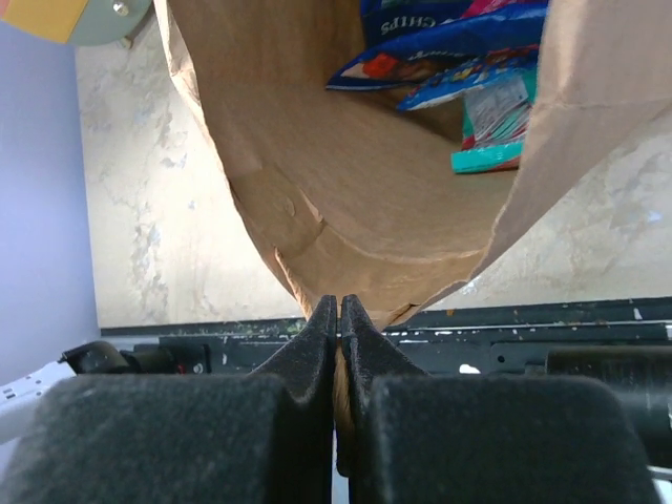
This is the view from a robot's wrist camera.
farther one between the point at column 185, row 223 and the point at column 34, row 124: point at column 34, row 124
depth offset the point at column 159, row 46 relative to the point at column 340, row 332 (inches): 22
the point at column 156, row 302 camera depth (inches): 27
